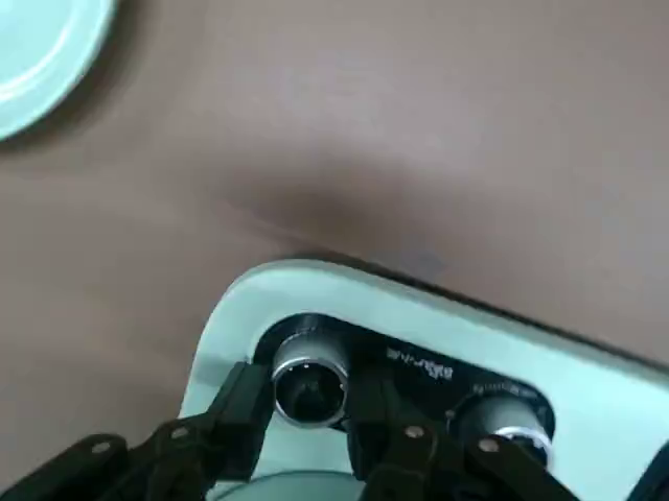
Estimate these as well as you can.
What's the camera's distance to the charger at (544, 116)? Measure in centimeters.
I can't answer that: there isn't a charger in the photo.

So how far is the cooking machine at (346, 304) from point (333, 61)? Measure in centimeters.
The actual distance between the cooking machine at (346, 304) and point (333, 61) is close to 11.8 centimetres.

